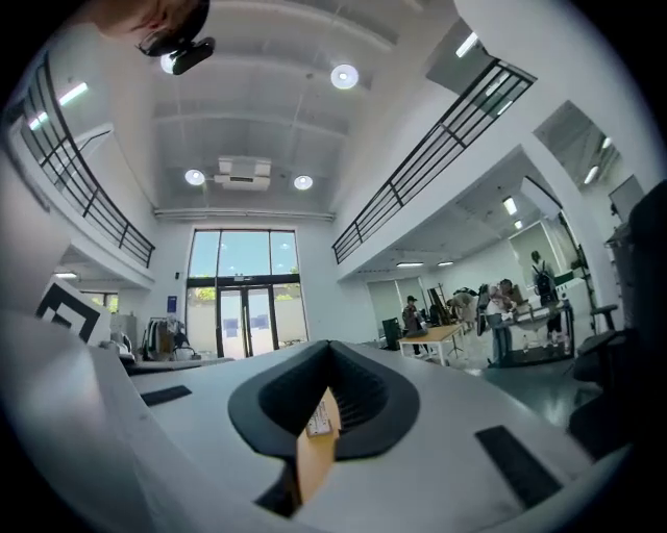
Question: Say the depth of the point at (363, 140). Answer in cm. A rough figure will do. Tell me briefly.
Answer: Depth: 326 cm.

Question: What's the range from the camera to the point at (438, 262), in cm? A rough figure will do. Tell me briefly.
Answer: Around 505 cm.

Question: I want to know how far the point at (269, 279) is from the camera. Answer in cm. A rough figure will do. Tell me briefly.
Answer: 439 cm from the camera.

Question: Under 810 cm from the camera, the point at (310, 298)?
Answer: Yes.

